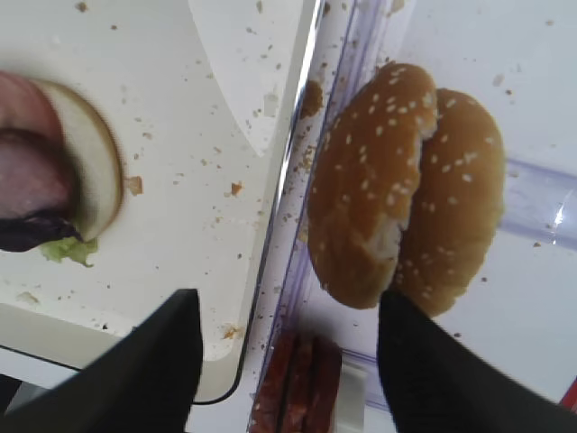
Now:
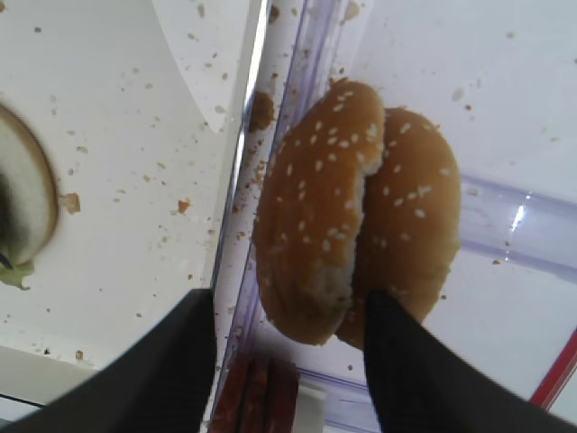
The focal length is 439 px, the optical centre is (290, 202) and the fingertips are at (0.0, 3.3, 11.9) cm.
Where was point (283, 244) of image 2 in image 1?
[344, 205]
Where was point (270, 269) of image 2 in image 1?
[325, 233]
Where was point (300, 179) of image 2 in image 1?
[360, 144]
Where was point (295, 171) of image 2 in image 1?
[354, 139]
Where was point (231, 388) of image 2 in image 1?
[278, 359]
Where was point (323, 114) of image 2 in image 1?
[378, 87]
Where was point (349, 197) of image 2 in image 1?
[410, 155]
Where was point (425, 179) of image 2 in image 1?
[471, 147]
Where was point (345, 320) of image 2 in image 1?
[394, 282]
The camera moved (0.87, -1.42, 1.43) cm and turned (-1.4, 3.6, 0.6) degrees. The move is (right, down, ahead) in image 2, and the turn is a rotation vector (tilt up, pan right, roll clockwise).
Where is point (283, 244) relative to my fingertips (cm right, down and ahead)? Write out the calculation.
Match in image 1: (344, 205)
Lens distortion: small
Corrected for the turn = (344, 205) rotated by (1.4, -3.6, -0.6) degrees = (316, 194)
Disparity in y = 194 - 244 = -50 px
Pixels from centre = 194 - 202 = -8 px
Depth = (focal length * move down - pixels from centre * move ahead) / disparity = (439 * (-1.42) - (-8) * 1.43) / (-50) = (-623.38 - (-11.44)) / (-50) = -611.94 / (-50) = 12.2 cm
Right of the camera = (x - centre x) * depth / focal length = (283 - 290) * 12.2 / 439 = -0.2 cm
Down from the camera = (y - centre y) * depth / focal length = (244 - 202) * 12.2 / 439 = 1.2 cm
From the fingertips = (right, down, depth) - fingertips = (-0.2, 1.2, 12.2) - (0.0, 3.3, 11.9) = (-0.2, -2.1, 0.3) cm
Between the fingers? no
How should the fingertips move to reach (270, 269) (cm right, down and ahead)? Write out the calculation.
Match in image 1: (325, 233)
Lens distortion: small
Corrected for the turn = (325, 233) rotated by (1.4, -3.6, -0.6) degrees = (298, 222)
Disparity in y = 222 - 269 = -47 px
Pixels from centre = 222 - 202 = 20 px
Depth = (focal length * move down - pixels from centre * move ahead) / disparity = (439 * (-1.42) - 20 * 1.43) / (-47) = (-623.38 - 28.6) / (-47) = -651.98 / (-47) = 13.9 cm
Right of the camera = (x - centre x) * depth / focal length = (270 - 290) * 13.9 / 439 = -0.6 cm
Down from the camera = (y - centre y) * depth / focal length = (269 - 202) * 13.9 / 439 = 2.1 cm
From the fingertips = (right, down, depth) - fingertips = (-0.6, 2.1, 13.9) - (0.0, 3.3, 11.9) = (-0.6, -1.2, 2.0) cm
Between the fingers? no
